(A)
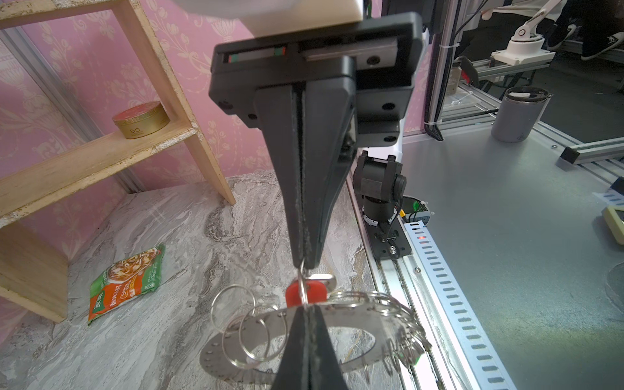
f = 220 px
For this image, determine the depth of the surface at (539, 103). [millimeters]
519 mm

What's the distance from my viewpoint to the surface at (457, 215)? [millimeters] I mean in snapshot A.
454 mm

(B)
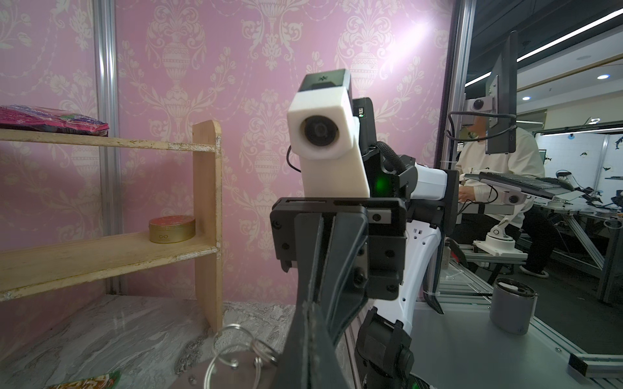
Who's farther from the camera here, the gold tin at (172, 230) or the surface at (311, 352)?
the gold tin at (172, 230)

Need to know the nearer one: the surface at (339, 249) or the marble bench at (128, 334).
the surface at (339, 249)

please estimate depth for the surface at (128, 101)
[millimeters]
657 mm

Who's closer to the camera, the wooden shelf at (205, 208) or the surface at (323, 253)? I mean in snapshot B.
the surface at (323, 253)

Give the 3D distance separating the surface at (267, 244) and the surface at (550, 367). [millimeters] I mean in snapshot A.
454 mm

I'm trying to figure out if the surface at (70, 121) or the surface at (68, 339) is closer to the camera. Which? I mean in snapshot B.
the surface at (70, 121)

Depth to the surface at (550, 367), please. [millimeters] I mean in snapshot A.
272 mm

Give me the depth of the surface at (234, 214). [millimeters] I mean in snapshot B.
700 mm

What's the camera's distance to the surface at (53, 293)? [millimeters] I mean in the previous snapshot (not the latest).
439 mm

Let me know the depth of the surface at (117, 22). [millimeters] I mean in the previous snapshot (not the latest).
510 mm

